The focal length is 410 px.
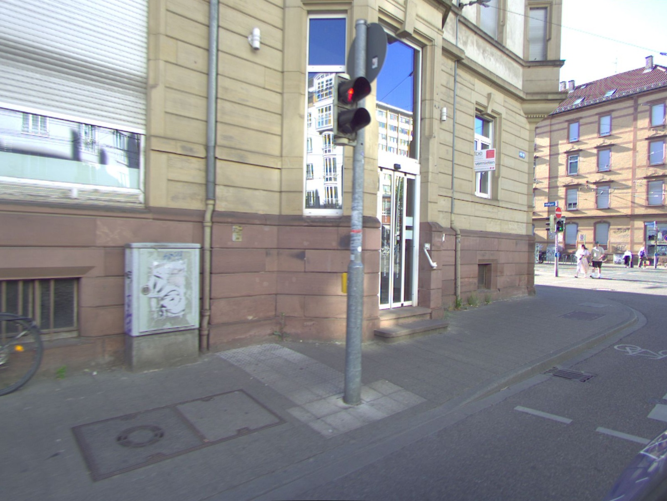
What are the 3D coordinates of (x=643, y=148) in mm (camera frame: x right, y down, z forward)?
(30647, -9706, 41910)

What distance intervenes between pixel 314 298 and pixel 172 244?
2081 mm

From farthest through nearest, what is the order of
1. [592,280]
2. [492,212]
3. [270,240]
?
1. [592,280]
2. [492,212]
3. [270,240]

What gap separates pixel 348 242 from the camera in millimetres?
5925

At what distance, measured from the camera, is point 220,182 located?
539cm

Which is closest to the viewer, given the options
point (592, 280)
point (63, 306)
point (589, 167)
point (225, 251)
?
point (63, 306)

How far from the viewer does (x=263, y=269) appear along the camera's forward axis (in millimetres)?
5790

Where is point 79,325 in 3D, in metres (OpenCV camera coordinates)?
(-2.80, 0.80, 4.50)

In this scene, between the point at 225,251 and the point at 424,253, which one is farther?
the point at 424,253

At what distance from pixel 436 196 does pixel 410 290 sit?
64.8 inches

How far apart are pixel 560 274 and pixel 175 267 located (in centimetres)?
2149

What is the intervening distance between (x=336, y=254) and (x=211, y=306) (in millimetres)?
1842

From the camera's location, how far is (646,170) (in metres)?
41.7

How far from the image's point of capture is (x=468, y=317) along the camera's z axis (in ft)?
26.8

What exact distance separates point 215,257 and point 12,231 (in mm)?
2120

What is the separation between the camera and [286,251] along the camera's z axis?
19.5ft

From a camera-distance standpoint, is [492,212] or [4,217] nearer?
[4,217]

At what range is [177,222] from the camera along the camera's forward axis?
16.5 feet

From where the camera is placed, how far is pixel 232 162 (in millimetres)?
5483

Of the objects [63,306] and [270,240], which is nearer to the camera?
[63,306]

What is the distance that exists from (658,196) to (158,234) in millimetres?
49614

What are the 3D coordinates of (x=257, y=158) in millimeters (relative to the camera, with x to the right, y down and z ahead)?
(-1064, -1236, 5744)

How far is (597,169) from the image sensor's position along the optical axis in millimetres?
45407
